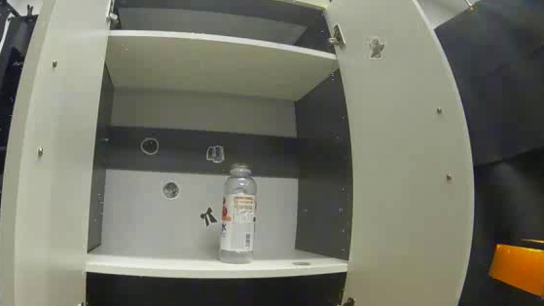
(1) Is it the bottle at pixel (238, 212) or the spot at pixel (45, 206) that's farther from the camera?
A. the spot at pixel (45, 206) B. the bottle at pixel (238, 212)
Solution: B. the bottle at pixel (238, 212)
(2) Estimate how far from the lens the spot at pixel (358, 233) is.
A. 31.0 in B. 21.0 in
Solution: B. 21.0 in
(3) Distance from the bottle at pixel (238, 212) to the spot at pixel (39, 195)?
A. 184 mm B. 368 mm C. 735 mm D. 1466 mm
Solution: B. 368 mm
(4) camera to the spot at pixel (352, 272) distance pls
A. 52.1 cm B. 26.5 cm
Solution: A. 52.1 cm
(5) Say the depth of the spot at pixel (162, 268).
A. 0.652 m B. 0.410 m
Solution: B. 0.410 m
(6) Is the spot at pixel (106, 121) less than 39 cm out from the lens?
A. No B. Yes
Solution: A. No
